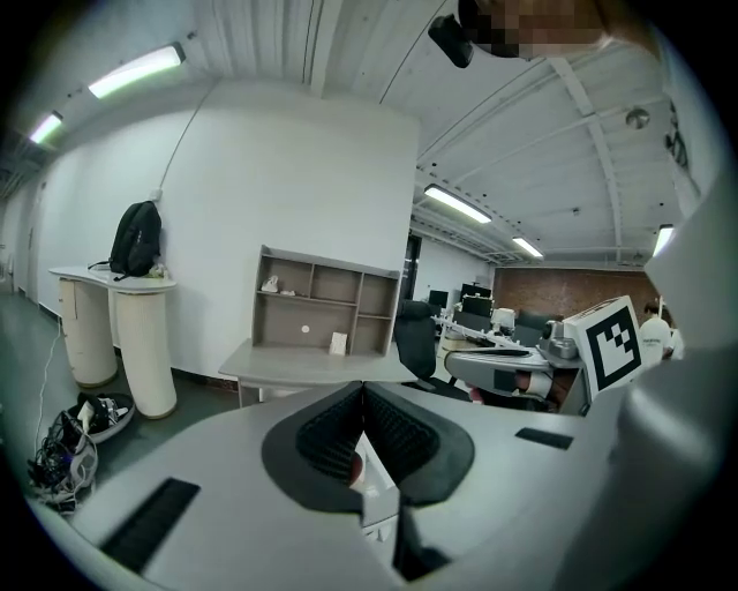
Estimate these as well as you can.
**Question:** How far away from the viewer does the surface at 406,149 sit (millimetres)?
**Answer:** Depth: 1224 millimetres.

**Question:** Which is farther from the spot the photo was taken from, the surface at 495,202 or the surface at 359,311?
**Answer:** The surface at 495,202 is further.

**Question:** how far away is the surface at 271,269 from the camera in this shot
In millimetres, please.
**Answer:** The camera is 1017 millimetres from the surface at 271,269.

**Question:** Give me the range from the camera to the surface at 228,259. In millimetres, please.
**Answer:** 935 millimetres.

